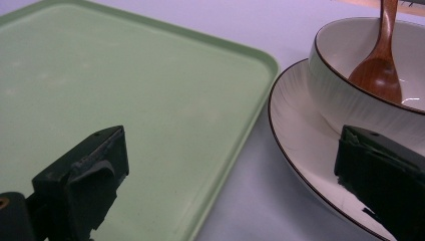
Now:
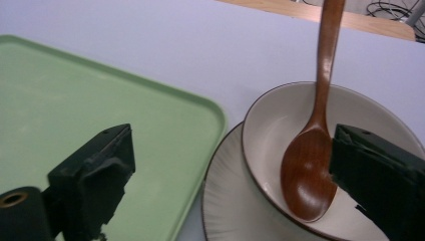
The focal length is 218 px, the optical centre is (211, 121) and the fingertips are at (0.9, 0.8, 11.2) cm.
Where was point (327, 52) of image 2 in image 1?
out of view
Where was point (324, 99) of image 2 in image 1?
[389, 31]
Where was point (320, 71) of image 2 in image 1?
[385, 8]
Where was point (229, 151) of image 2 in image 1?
[287, 85]
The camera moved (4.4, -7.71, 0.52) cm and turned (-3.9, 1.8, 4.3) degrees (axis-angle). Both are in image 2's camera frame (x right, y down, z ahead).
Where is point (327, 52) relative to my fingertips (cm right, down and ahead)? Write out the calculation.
Match in image 1: out of view, so can't triangulate
Depth ≈ 16.9 cm
Right of the camera = (x − centre x) × depth ÷ focal length = (327 − 211) × 16.9 ÷ 218 = 9.0 cm
Down from the camera = (y − centre y) × depth ÷ focal length = (52 − 121) × 16.9 ÷ 218 = -5.3 cm
From the fingertips = (right, down, depth) − fingertips = (9.0, -5.3, 16.9) − (0.9, 0.8, 11.2) = (8.1, -6.1, 5.7) cm
Is that point where the fingertips would close? no
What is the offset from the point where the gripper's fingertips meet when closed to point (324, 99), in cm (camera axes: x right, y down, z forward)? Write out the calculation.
Match in image 1: (389, 31)
Lens distortion: small
Without the rotation = (389, 31) rotated by (3.9, -1.8, -4.3) degrees = (376, 2)
Shift in y = 2 − 99 = -97 px
Pixels from centre = 2 − 121 = -119 px
Depth = (focal length × move down − pixels from centre × move ahead) ÷ shift = (218 × (-7.71) − (-119) × 0.52) ÷ (-97) = (-1680.78 − (-61.88)) ÷ (-97) = -1618.9 ÷ (-97) = 16.7 cm
Right of the camera = (x − centre x) × depth ÷ focal length = (324 − 211) × 16.7 ÷ 218 = 8.7 cm
Down from the camera = (y − centre y) × depth ÷ focal length = (99 − 121) × 16.7 ÷ 218 = -1.7 cm
From the fingertips = (right, down, depth) − fingertips = (8.7, -1.7, 16.7) − (0.9, 0.8, 11.2) = (7.8, -2.5, 5.5) cm
Is that point where the fingertips would close? no
